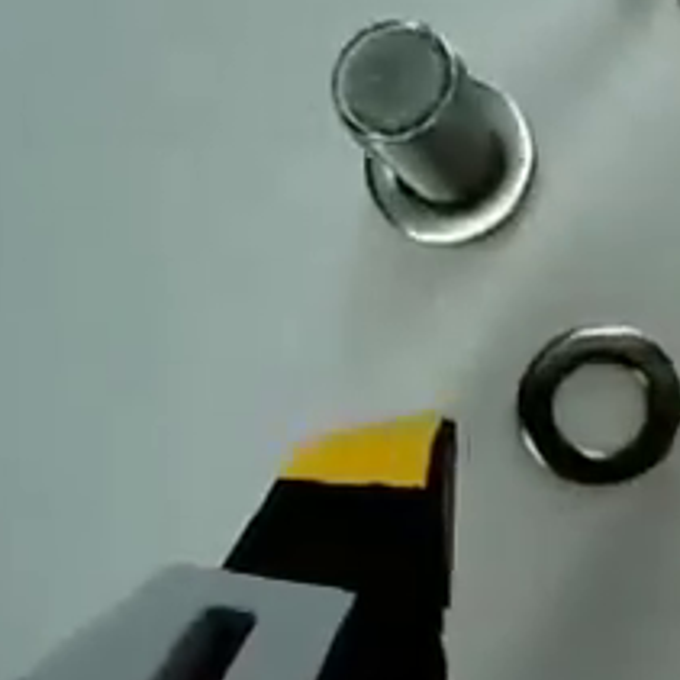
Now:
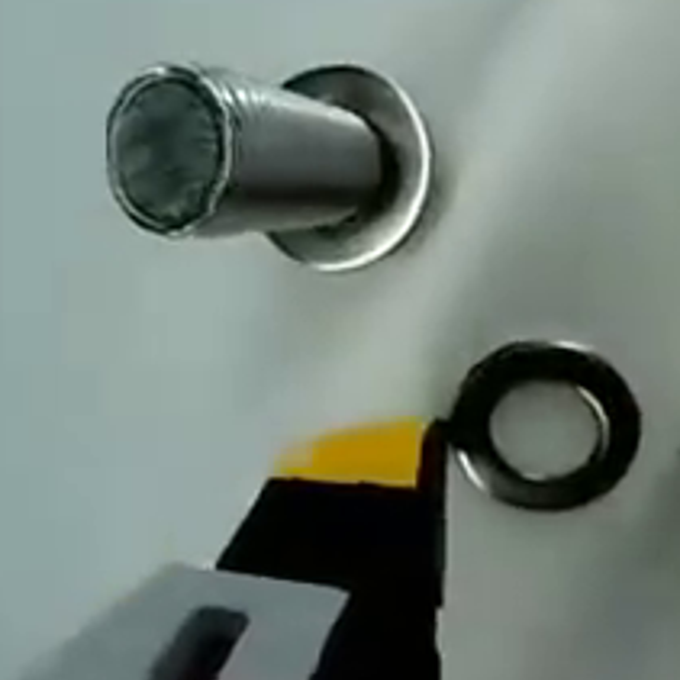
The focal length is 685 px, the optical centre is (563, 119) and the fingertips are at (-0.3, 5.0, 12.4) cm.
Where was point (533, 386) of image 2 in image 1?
[595, 366]
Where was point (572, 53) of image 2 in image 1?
[644, 95]
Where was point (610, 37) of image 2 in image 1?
[676, 87]
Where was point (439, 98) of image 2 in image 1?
[534, 118]
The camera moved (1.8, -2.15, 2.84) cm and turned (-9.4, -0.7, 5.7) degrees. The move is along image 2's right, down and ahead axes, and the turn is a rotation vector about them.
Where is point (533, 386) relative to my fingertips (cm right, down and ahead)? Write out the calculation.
In image 1: (595, 366)
Lens distortion: noticeable, but triangulation still works here
Corrected for the turn = (595, 366) rotated by (9.4, 0.7, -5.7) degrees = (620, 241)
Shift in y = 241 − 386 = -145 px
Pixels from centre = 241 − 119 = 122 px
Depth = (focal length × move down − pixels from centre × move ahead) ÷ shift = (685 × (-2.15) − 122 × 2.84) ÷ (-145) = (-1472.75 − 346.48) ÷ (-145) = -1819.23 ÷ (-145) = 12.5 cm
Right of the camera ≈ -0.6 cm
Down from the camera ≈ 5.2 cm
Offset = (right, down, depth) − fingertips = (-0.6, 5.2, 12.5) − (-0.3, 5.0, 12.4) = (-0.3, 0.2, 0.1) cm
Between the fingers? yes
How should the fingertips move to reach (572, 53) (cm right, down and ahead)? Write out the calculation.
In image 1: (644, 95)
Lens distortion: small
Corrected for the turn = (644, 95) rotated by (9.4, 0.7, -5.7) degrees = (646, -28)
Shift in y = -28 − 53 = -81 px
Pixels from centre = -28 − 119 = -147 px
Depth = (focal length × move down − pixels from centre × move ahead) ÷ shift = (685 × (-2.15) − (-147) × 2.84) ÷ (-81) = (-1472.75 − (-417.48)) ÷ (-81) = -1055.27 ÷ (-81) = 13.0 cm
Right of the camera = (x − centre x) × depth ÷ focal length = (572 − 563) × 13.0 ÷ 685 = 0.2 cm
Down from the camera = (y − centre y) × depth ÷ focal length = (53 − 119) × 13.0 ÷ 685 = -1.3 cm
Offset = (right, down, depth) − fingertips = (0.2, -1.3, 13.0) − (-0.3, 5.0, 12.4) = (0.5, -6.3, 0.6) cm
Between the fingers? no
